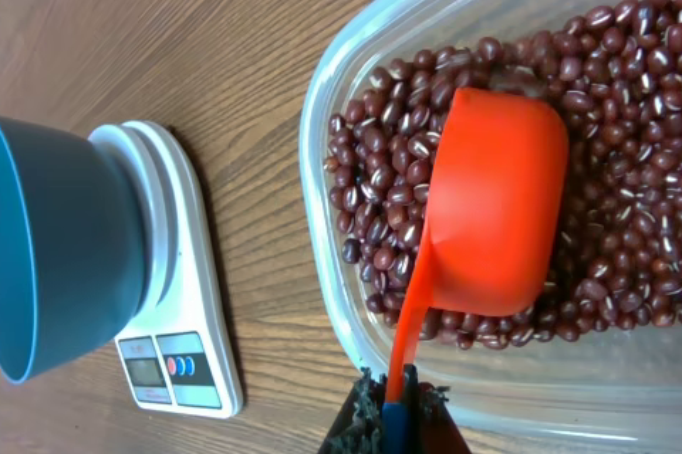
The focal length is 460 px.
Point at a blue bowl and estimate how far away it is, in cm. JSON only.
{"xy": [51, 217], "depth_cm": 23.9}
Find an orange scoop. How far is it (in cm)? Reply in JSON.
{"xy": [482, 266], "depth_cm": 11.2}
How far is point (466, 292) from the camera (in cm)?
11.6
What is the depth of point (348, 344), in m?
0.139
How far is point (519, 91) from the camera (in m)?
0.133
